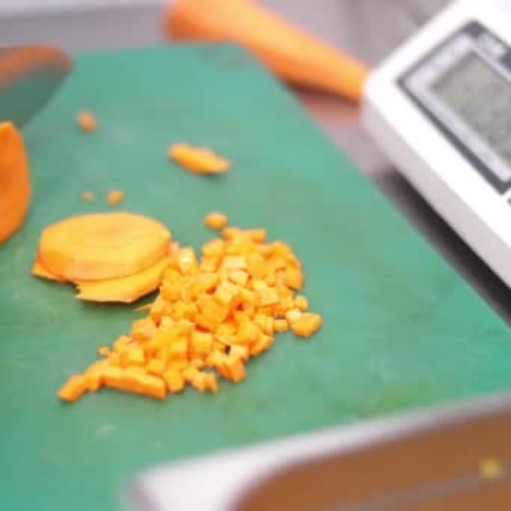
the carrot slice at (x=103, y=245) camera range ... 64.4 cm.
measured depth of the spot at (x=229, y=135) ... 74.9 cm.
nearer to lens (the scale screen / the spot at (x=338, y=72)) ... The scale screen.
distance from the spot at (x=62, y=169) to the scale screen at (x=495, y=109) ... 19.6 cm.
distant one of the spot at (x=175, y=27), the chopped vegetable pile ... The spot at (x=175, y=27).
